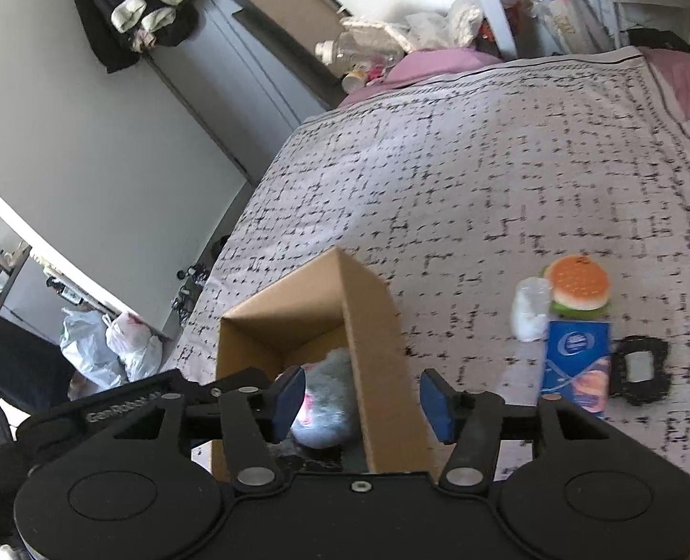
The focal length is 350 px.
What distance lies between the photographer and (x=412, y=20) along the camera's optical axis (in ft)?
2.464

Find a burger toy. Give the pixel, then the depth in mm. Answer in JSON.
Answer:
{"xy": [577, 285], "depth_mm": 228}

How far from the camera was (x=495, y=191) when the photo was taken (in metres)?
0.362

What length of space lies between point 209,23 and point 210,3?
9.8 cm

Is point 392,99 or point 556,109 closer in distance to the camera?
point 556,109

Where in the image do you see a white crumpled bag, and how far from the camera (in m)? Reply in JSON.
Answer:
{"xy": [529, 311], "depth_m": 0.232}

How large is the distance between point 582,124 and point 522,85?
15.2 cm

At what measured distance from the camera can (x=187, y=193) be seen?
1513mm

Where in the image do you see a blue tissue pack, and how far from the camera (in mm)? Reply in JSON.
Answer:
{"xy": [575, 365], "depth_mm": 205}

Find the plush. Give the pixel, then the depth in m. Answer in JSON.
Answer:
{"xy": [327, 403], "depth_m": 0.230}

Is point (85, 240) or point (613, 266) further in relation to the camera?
point (85, 240)

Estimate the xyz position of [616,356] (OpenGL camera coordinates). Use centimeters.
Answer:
(20.3, -5.7, -20.5)

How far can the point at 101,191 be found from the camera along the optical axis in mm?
1152

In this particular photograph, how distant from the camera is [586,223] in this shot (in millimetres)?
281

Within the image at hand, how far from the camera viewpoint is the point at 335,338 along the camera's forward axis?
364 millimetres

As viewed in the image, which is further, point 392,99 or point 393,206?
point 392,99

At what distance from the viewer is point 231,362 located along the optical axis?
33.1 cm

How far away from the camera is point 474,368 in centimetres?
27.1

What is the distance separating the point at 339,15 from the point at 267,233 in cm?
87.3

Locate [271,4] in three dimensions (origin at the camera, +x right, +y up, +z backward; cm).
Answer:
(-20.5, 73.7, -72.6)

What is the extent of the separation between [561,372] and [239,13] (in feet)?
3.226
